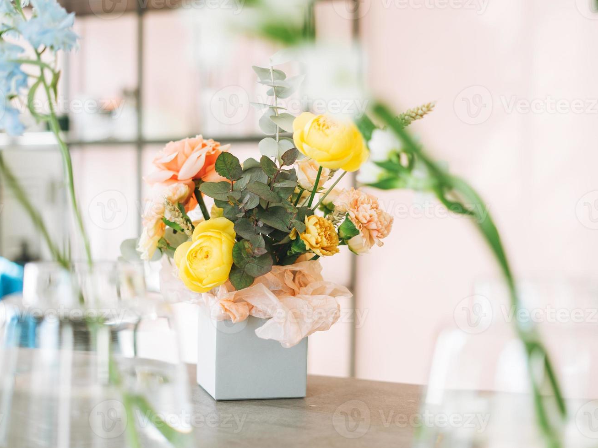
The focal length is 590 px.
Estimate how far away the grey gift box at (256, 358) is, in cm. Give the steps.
Edge pixels: (197, 354), (307, 354)
Actual size ~ 13.6 cm
Apparent size = 307 - 197 = 110 px
Depth = focal length * actual size / apparent size = 590 * 13.6 / 110 = 72.9 cm
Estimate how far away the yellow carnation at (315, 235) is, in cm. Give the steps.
Edge pixels: (297, 235), (337, 235)
Actual size ~ 4.5 cm
Apparent size = 337 - 297 = 40 px
Depth = focal length * actual size / apparent size = 590 * 4.5 / 40 = 66.4 cm
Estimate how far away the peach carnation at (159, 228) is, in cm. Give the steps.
Edge pixels: (188, 184), (140, 258)
Actual size ~ 10.4 cm
Apparent size = sqrt((188 - 140)**2 + (258 - 184)**2) = 88 px
Depth = focal length * actual size / apparent size = 590 * 10.4 / 88 = 69.7 cm
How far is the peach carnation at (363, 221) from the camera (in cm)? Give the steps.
Edge pixels: (349, 189), (370, 249)
Actual size ~ 7.2 cm
Apparent size = sqrt((370 - 349)**2 + (249 - 189)**2) = 64 px
Depth = focal length * actual size / apparent size = 590 * 7.2 / 64 = 66.4 cm
